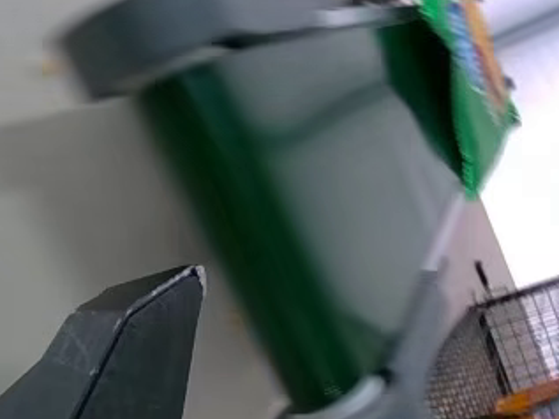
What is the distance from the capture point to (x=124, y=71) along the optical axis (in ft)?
0.49

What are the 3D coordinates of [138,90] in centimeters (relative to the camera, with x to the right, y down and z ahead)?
(-2.9, -2.5, 15.4)

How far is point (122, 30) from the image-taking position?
0.480 feet

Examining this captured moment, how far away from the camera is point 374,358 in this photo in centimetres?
17.0

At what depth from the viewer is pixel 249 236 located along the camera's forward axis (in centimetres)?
15.6

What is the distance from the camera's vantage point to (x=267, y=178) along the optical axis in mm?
160

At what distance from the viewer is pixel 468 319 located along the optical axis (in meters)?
0.50

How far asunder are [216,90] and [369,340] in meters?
0.07

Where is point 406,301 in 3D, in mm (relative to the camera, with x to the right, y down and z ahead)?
(38, 27, 202)

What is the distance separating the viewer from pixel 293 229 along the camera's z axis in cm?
16.1

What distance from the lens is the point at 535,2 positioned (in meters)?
0.80

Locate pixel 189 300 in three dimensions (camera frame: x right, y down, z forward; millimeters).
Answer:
(-13, 13, 104)

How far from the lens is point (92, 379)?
0.07 m
